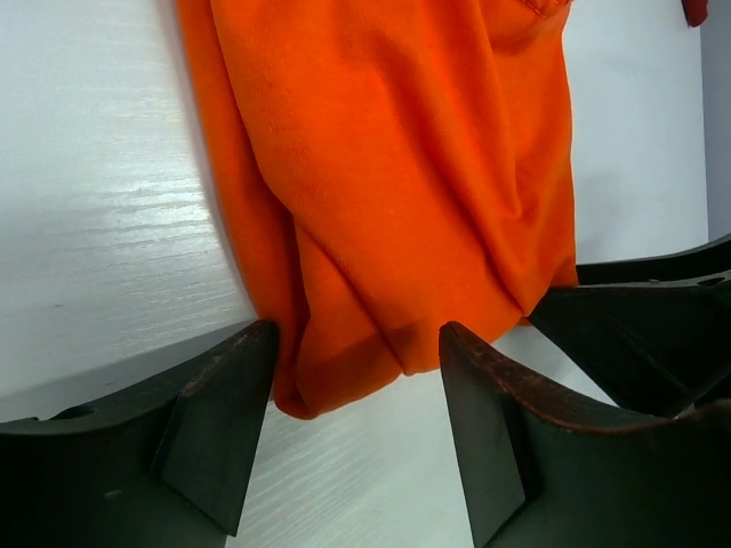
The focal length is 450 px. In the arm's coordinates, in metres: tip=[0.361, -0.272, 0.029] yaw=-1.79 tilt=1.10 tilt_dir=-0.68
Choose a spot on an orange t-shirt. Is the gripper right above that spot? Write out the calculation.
Orange t-shirt: pixel (390, 136)
Going straight down, the gripper lands at: (351, 329)
Gap right in the picture ≈ 0.010 m
Gap up in the picture ≈ 0.066 m
Picture right, in the arm's axes = (cos(yaw), sin(yaw)) = (cos(-1.79), sin(-1.79)) = (-0.217, -0.976)
Picture up, in the arm's axes = (-sin(yaw), cos(yaw)) = (0.976, -0.217)
Move = gap right × picture right + gap up × picture up = 0.010 × (-0.217, -0.976) + 0.066 × (0.976, -0.217) = (0.062, -0.024) m
New position = tip + move = (0.361, -0.272) + (0.062, -0.024) = (0.423, -0.296) m
Distance to move = √(0.062² + (-0.024)²) = 0.066 m
Lined up (within 0.02 m)? 0.066 ≥ 0.02, so no
